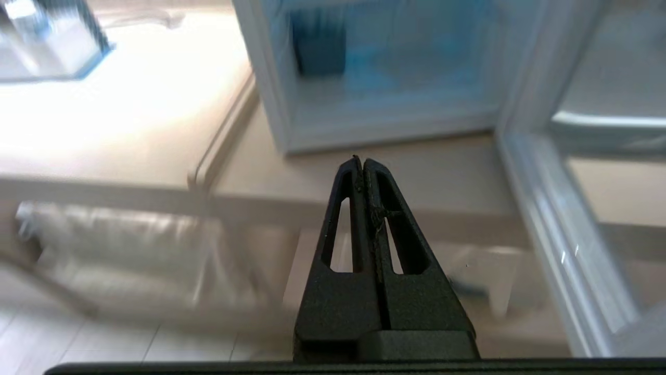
1. Judge whether the door near 546,208 lies more than 15 cm away from the camera. Answer yes or no.
Yes.
2. If I'm looking through this camera, how far away is the point at 434,151? Measure in cm. Round it. Leave out the unit.
53
3. Compute the depth of the point at 624,217 in camera coordinates. Measure in cm. Round it. Leave out the unit.
43
